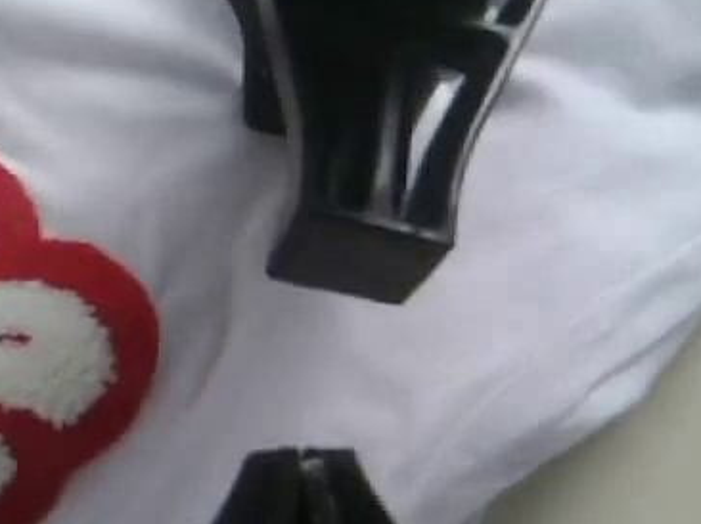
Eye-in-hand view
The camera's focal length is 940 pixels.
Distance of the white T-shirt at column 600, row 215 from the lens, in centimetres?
23.5 centimetres
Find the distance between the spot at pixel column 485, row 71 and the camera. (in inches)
5.3 inches
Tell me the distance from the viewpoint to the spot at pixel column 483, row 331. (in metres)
0.221 metres
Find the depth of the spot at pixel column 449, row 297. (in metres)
0.222 metres
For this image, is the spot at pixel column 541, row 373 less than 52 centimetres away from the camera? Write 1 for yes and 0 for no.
1
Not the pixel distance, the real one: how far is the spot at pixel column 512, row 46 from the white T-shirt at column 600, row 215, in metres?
0.110 metres
